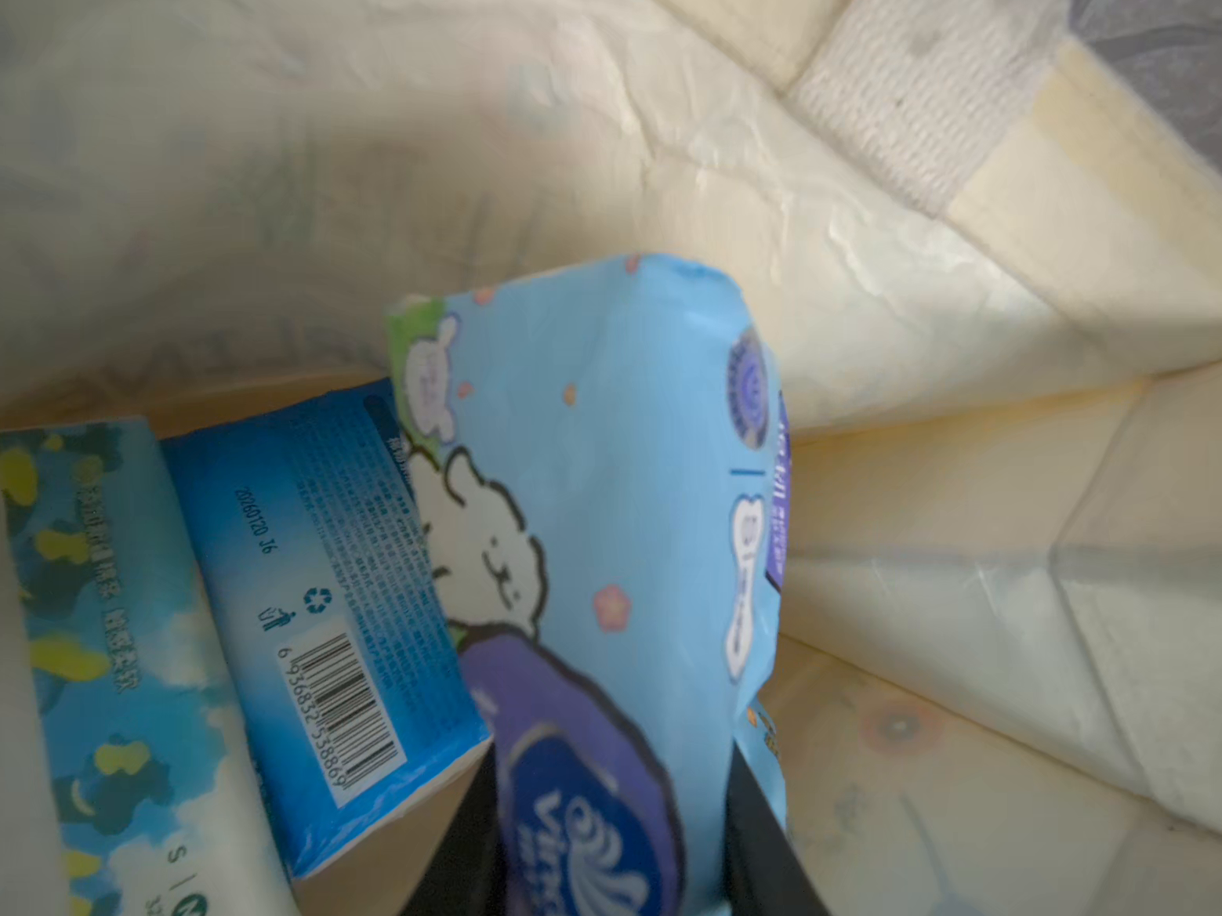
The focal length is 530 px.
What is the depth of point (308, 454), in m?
0.17
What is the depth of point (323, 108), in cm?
8.9
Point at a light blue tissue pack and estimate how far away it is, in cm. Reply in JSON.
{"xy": [295, 494], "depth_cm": 16.8}
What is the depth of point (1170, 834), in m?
0.11
